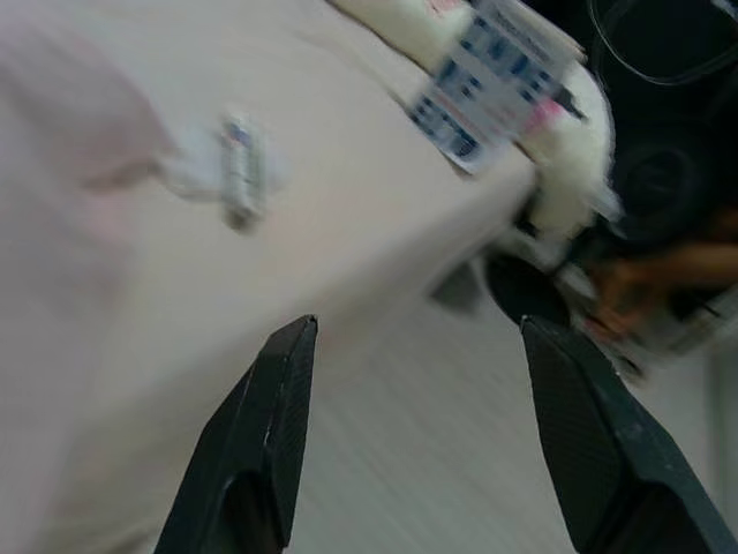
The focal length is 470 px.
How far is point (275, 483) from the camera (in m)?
0.070
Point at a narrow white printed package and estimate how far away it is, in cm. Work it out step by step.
Location: (511, 58)
Endpoints: (450, 55), (532, 114)
Size in pixels = √((532 − 450)² + (114 − 55)²) = 101 px
True size ≈ 12.8 cm
Distance = focal length × true size ÷ size in pixels = 470 × 12.8 ÷ 101 = 59.6 cm
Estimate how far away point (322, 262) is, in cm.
40.7
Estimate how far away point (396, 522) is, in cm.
80.6
